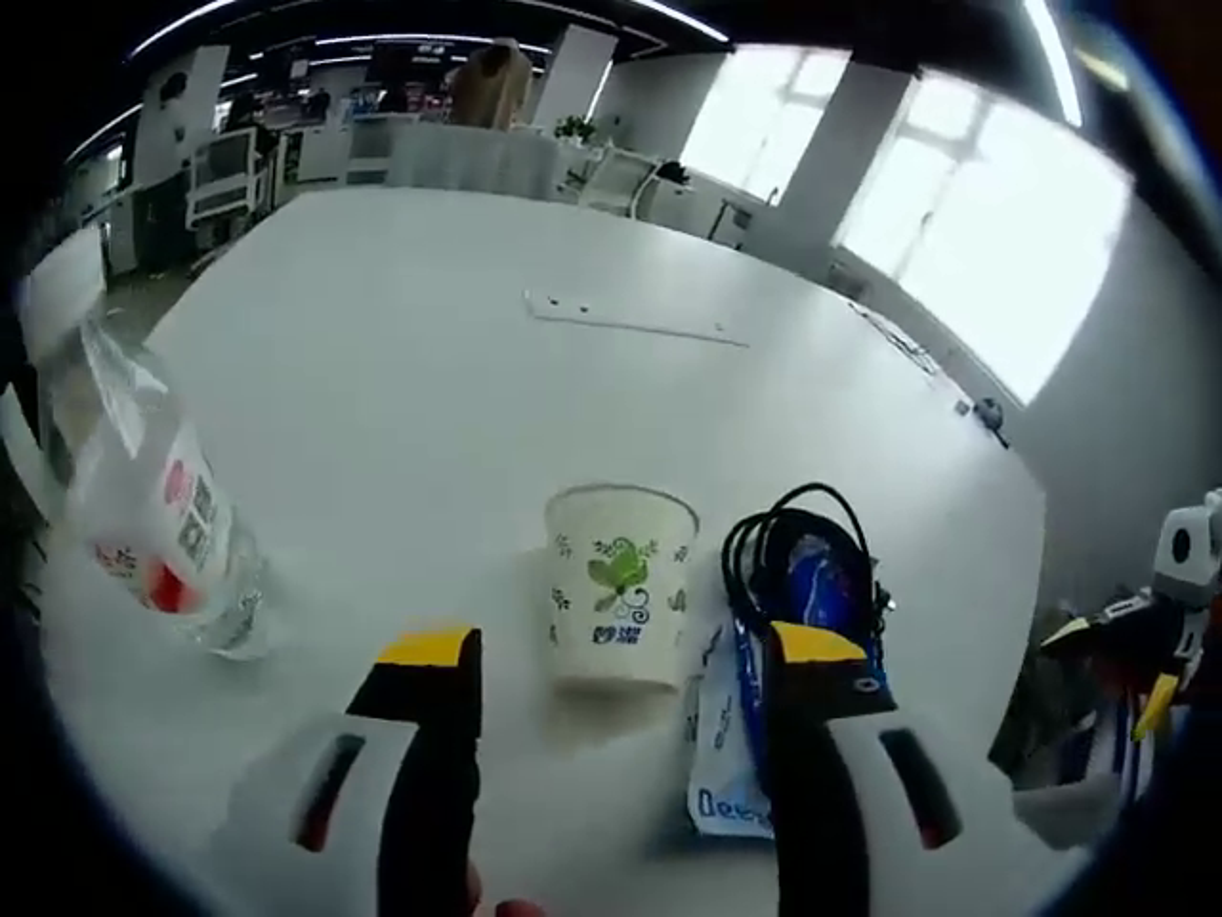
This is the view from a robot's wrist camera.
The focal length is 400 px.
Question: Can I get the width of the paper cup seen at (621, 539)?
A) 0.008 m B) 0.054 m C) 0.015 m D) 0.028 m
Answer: B) 0.054 m

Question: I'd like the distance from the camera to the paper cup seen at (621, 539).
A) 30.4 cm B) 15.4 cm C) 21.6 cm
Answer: B) 15.4 cm

